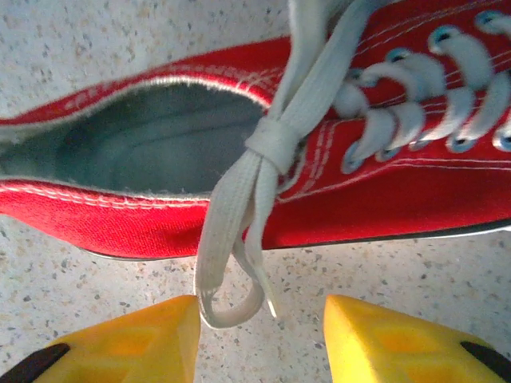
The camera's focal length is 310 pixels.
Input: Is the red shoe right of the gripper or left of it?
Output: right
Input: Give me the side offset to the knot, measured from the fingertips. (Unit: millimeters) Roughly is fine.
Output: 3 millimeters right
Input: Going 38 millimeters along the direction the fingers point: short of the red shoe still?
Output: nope
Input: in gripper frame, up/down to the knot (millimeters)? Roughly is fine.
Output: 52 millimeters up
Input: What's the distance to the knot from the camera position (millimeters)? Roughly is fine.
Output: 67 millimeters
